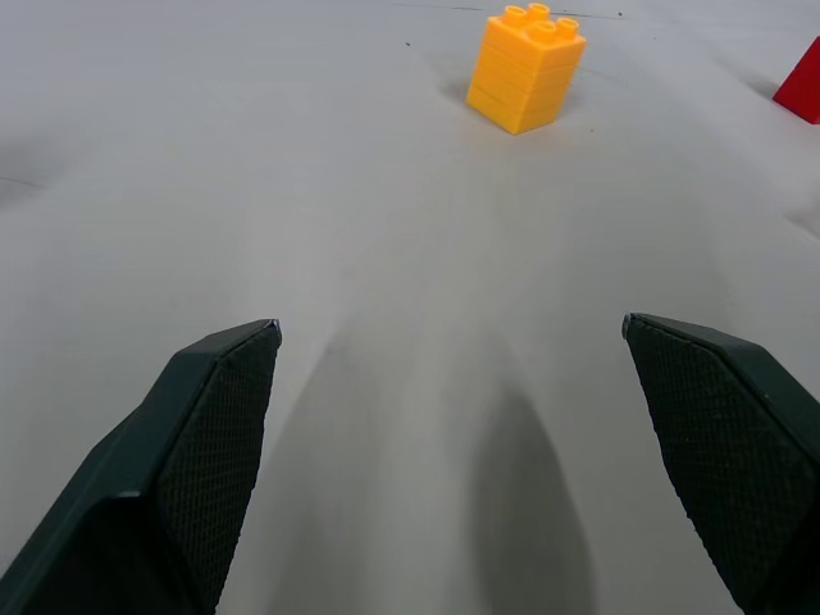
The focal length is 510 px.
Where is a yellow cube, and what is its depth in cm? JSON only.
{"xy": [527, 69], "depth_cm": 19.9}
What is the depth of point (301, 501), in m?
0.101
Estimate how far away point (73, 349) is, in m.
0.116
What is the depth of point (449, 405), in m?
0.122
